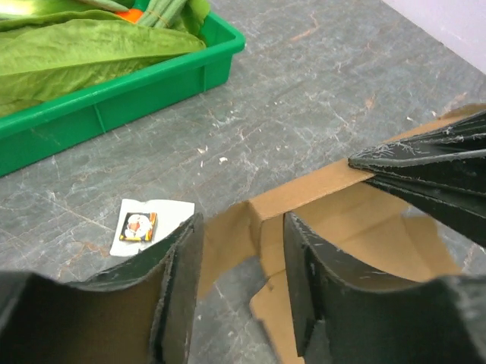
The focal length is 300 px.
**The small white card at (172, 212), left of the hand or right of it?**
left

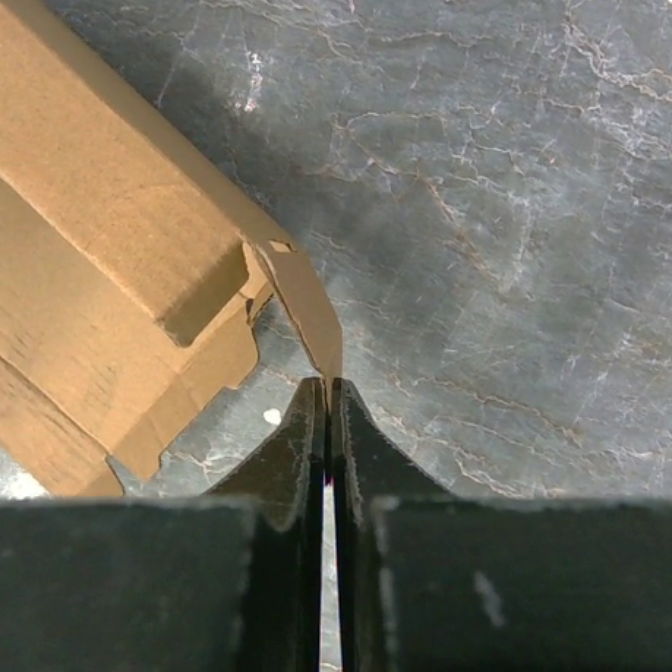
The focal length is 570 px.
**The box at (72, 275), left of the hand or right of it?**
left

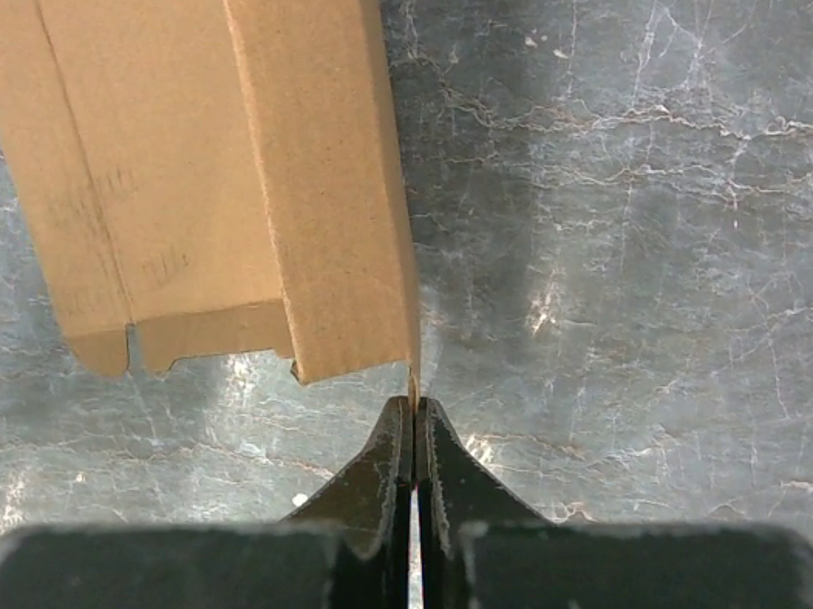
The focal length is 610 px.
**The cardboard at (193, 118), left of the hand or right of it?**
left

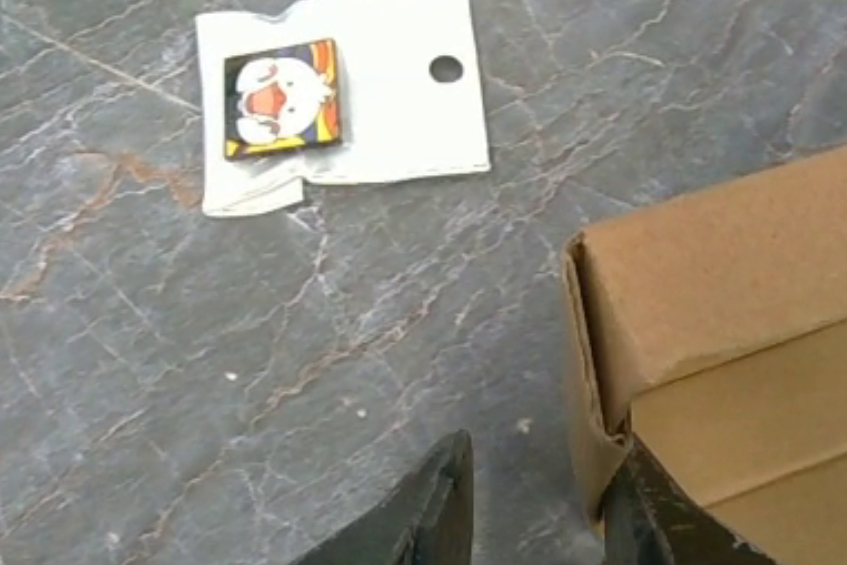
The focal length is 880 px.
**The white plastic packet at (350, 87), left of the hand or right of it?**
left

